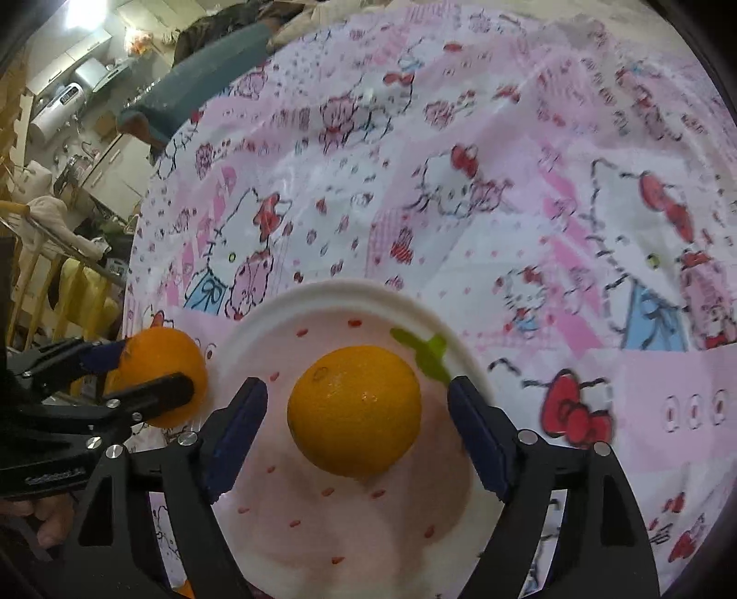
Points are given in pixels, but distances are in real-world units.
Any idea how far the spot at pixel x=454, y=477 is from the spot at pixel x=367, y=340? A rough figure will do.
9 cm

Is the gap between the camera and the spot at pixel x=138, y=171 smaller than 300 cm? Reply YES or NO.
YES

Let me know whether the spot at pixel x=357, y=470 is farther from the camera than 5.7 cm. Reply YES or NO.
YES

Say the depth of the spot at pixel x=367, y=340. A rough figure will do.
16 cm

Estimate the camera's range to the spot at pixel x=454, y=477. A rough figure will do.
11 cm

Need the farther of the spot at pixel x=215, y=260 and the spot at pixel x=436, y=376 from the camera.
the spot at pixel x=215, y=260

